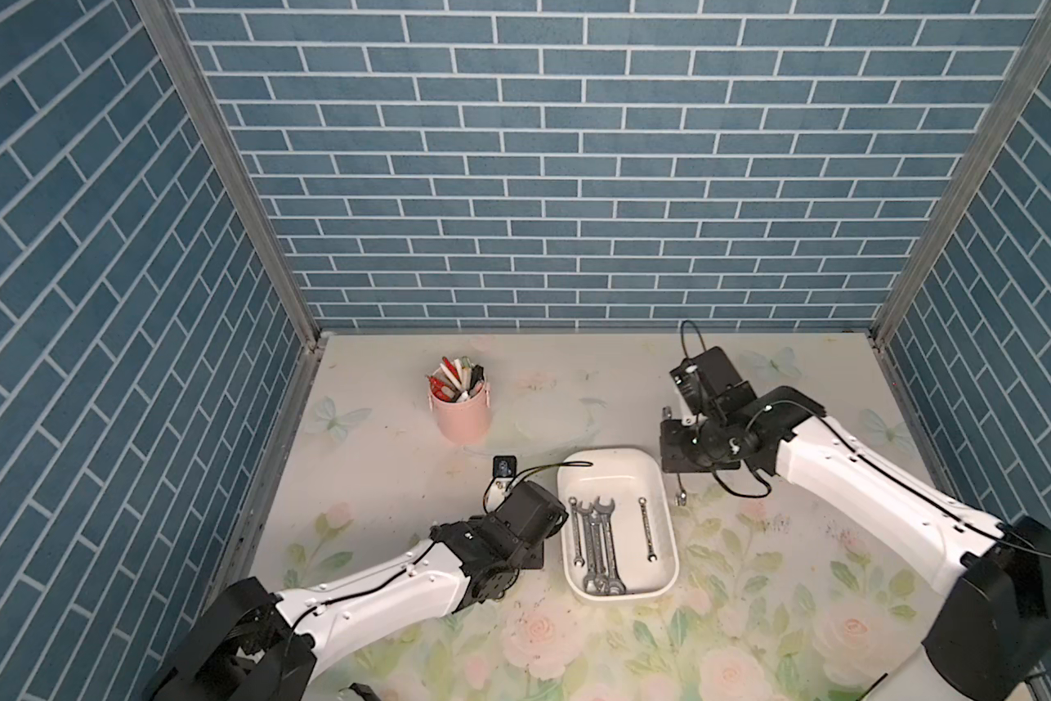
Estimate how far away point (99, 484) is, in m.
0.712
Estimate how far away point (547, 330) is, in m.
1.272
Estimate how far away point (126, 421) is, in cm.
74.8
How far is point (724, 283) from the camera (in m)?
1.172
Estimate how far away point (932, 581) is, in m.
0.480
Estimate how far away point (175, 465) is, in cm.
84.6
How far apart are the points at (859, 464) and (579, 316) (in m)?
0.783
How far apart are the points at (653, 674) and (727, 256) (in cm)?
72.5
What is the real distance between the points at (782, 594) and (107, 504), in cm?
90.5
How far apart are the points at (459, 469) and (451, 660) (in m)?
0.308
